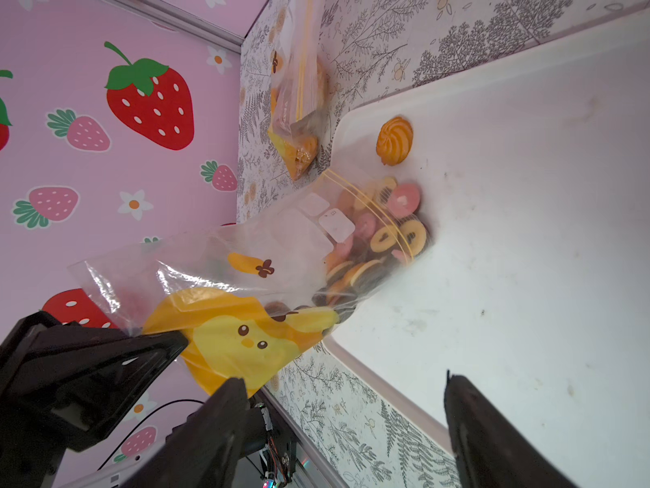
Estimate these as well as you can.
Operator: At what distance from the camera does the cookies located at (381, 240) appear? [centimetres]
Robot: 22.4
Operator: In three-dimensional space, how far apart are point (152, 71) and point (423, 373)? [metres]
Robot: 0.789
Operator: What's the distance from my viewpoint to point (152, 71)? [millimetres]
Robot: 648
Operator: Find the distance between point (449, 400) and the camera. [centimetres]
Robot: 9.3
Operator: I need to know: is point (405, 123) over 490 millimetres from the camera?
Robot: No.
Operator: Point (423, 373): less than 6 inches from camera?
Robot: No.
